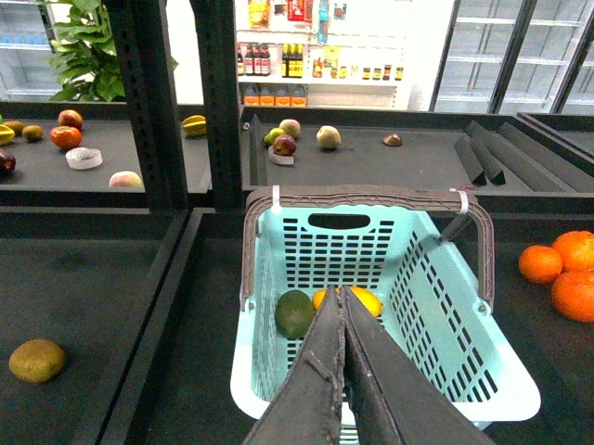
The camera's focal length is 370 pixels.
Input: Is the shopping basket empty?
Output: No
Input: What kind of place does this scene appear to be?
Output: A grocery store
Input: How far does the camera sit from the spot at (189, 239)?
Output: 75.1 cm
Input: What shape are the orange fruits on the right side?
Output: Round
